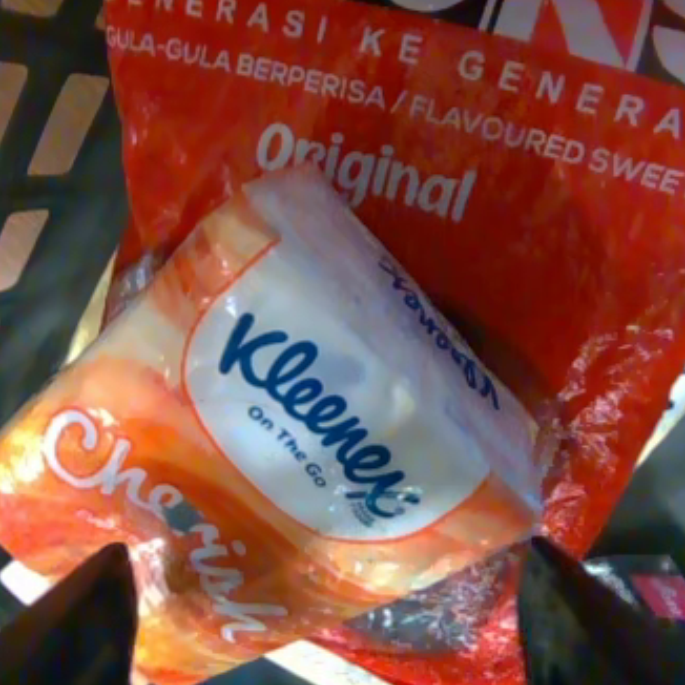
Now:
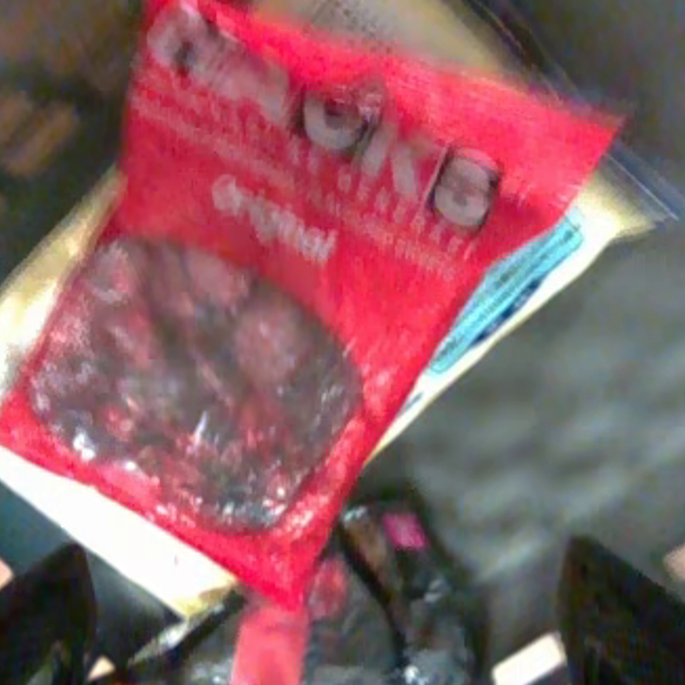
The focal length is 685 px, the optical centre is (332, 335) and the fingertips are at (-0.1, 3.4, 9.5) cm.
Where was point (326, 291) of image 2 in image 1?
[477, 269]
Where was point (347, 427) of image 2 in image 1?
[554, 496]
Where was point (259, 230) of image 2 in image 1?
[340, 191]
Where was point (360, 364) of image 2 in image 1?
[560, 384]
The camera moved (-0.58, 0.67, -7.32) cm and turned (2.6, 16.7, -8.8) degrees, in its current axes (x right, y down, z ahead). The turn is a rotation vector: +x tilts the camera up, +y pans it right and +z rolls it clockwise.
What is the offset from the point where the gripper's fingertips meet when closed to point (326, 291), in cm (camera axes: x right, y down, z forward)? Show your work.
In image 1: (477, 269)
Lens distortion: small
Corrected for the turn = (477, 269) rotated by (-2.6, -16.7, 8.8) degrees = (282, 309)
Parallax in x = 282 - 326 = -44 px
Pixels from centre = 282 - 332 = -50 px
Depth = (focal length * move right - pixels from centre * move ahead) / parallax = (685 * (-0.58) - (-50) * (-7.32)) / (-44) = (-397.3 - 366) / (-44) = -763.3 / (-44) = 17.3 cm
Right of the camera = (x - centre x) * depth / focal length = (326 - 332) * 17.3 / 685 = -0.2 cm
Down from the camera = (y - centre y) * depth / focal length = (291 - 335) * 17.3 / 685 = -1.1 cm
Offset = (right, down, depth) - fingertips = (-0.2, -1.1, 17.3) - (-0.1, 3.4, 9.5) = (-0.1, -4.5, 7.8) cm
If I closed now, would that point be between the fingertips? no
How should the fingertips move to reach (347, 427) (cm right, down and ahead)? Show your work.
In image 1: (554, 496)
Lens distortion: small
Corrected for the turn = (554, 496) rotated by (-2.6, -16.7, 8.8) degrees = (321, 538)
Parallax in y = 538 - 427 = 111 px
Pixels from centre = 538 - 335 = 203 px
Depth = (focal length * move down - pixels from centre * move ahead) / parallax = (685 * 0.67 - 203 * (-7.32)) / 111 = (458.95 - (-1485.96)) / 111 = 1944.91 / 111 = 17.5 cm
Right of the camera = (x - centre x) * depth / focal length = (347 - 332) * 17.5 / 685 = 0.4 cm
Down from the camera = (y - centre y) * depth / focal length = (427 - 335) * 17.5 / 685 = 2.4 cm
Offset = (right, down, depth) - fingertips = (0.4, 2.4, 17.5) - (-0.1, 3.4, 9.5) = (0.5, -1.0, 8.0) cm
If I closed now, would that point be between the fingertips? no
